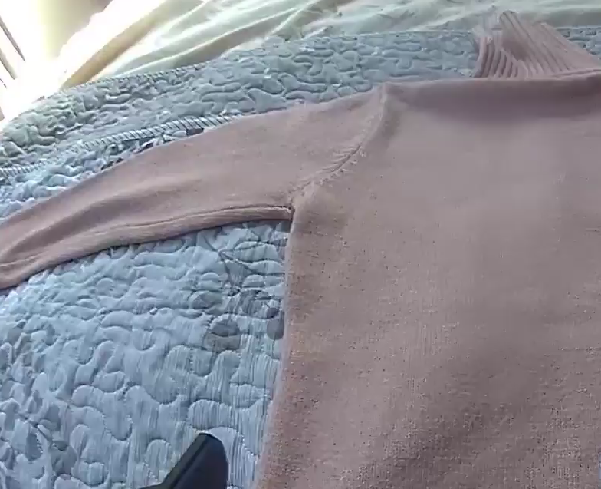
Which one is less deep in the scene, the point at (352, 162) or the point at (207, 70)?
=> The point at (352, 162)
which one closer to camera, the point at (287, 404) or the point at (180, 127)?
=> The point at (287, 404)
Distance of the point at (207, 70) relative to the point at (451, 339)? No need to be exact. Write numbers in words.
=> Forty-eight centimetres
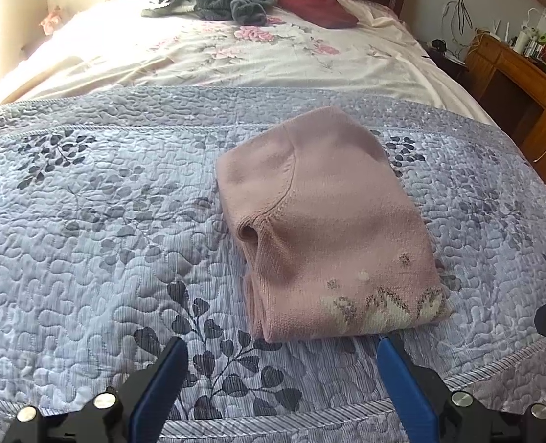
Which one is less deep in the scene, the point at (65, 118) or the point at (194, 267)?
=> The point at (194, 267)
which one closer to camera, the point at (492, 82) or the point at (178, 326)?
=> The point at (178, 326)
Distance of the point at (492, 82) relative to the point at (65, 118)? No need to be exact. Write numbers in words.
=> Two hundred thirty-six centimetres
